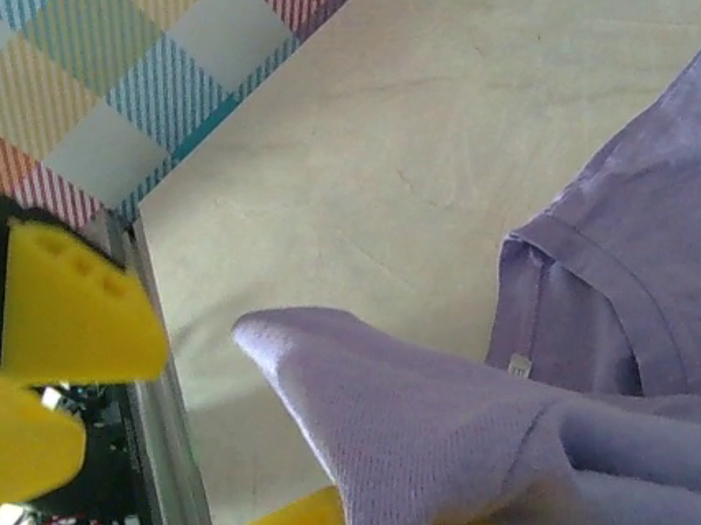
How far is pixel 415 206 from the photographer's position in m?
0.401

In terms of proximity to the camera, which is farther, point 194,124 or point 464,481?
point 194,124

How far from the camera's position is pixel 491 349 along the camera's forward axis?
1.042ft

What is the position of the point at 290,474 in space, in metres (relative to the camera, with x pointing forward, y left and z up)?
(0.352, 0.033, -0.117)

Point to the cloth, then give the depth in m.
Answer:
(400, 427), 0.082 m

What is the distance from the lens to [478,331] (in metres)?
0.329

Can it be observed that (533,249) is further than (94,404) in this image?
No

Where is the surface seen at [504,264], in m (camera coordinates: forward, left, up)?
(0.334, -0.080, -0.001)

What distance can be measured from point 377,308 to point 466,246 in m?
0.063

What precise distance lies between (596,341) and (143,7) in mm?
487

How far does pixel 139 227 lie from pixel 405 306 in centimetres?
35.2

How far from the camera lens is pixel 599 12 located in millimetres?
392

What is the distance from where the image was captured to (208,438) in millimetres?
405

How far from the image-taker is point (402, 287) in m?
0.374

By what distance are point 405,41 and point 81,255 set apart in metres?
0.350

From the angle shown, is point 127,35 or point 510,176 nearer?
point 510,176

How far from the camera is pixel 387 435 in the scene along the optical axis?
81 mm

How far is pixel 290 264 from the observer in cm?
44.4
